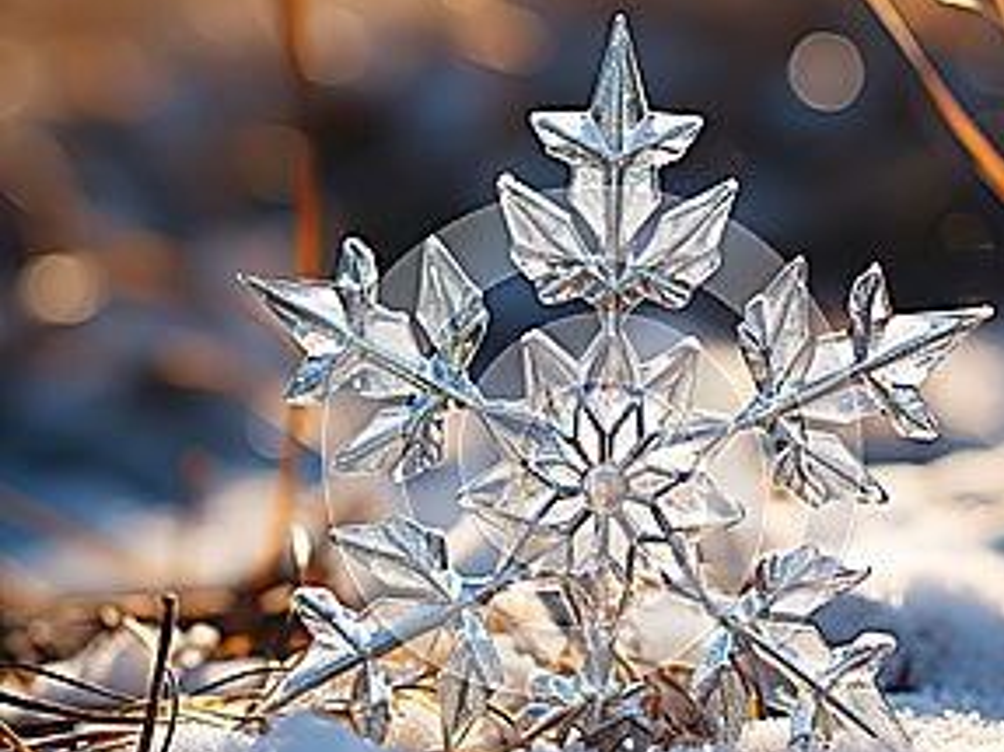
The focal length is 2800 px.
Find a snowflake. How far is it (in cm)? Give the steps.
Position in the image: (599, 466)
Opposite edges: (515, 746), (697, 124)
Apparent size = √((697 − 515)² + (746 − 124)²) = 648 px
Real size ≈ 7.5 cm
Distance = focal length × real size ÷ apparent size = 2800 × 7.5 ÷ 648 = 32.4 cm
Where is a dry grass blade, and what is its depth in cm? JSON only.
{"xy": [292, 22], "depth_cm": 40.6}
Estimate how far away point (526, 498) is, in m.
0.326
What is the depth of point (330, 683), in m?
0.321
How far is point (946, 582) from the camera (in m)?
0.377
